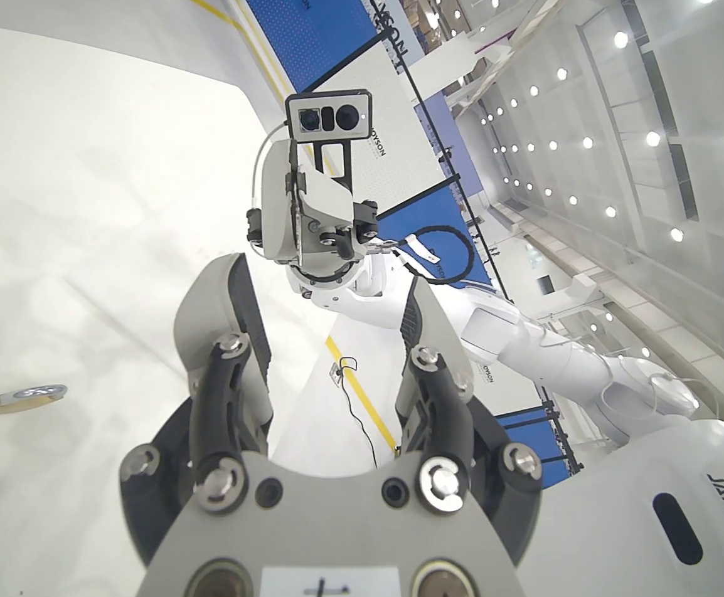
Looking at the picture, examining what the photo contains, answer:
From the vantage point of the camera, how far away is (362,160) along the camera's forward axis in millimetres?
2889

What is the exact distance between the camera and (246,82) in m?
2.181

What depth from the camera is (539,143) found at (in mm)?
6031

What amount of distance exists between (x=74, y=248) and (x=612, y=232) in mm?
7035

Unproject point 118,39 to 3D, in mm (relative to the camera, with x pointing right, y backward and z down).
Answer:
(-1140, -1179, -1221)

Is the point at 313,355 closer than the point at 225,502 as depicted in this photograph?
No

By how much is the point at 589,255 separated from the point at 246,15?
20.789ft

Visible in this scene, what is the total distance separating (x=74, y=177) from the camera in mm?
276

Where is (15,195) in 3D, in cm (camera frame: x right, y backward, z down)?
(-31.0, -22.3, -9.1)

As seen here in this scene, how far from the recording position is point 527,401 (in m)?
3.817

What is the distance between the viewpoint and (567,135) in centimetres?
530.7

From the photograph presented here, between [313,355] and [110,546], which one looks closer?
[110,546]

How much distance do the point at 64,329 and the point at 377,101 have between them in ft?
9.932

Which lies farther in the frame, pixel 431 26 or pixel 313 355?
pixel 431 26

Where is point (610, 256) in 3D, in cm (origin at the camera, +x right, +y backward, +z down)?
(436.3, -534.0, -72.8)

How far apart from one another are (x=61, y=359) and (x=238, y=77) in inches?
103.20

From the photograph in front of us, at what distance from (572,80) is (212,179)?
6517mm

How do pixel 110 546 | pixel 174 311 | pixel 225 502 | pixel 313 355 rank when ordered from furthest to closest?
pixel 313 355 > pixel 174 311 > pixel 110 546 > pixel 225 502

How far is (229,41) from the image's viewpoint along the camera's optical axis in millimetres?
2118

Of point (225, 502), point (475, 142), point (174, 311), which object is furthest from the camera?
point (475, 142)

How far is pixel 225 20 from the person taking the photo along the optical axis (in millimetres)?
2163

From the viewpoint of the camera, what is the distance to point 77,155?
0.929 ft

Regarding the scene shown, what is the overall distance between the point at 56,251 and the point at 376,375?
2.462m
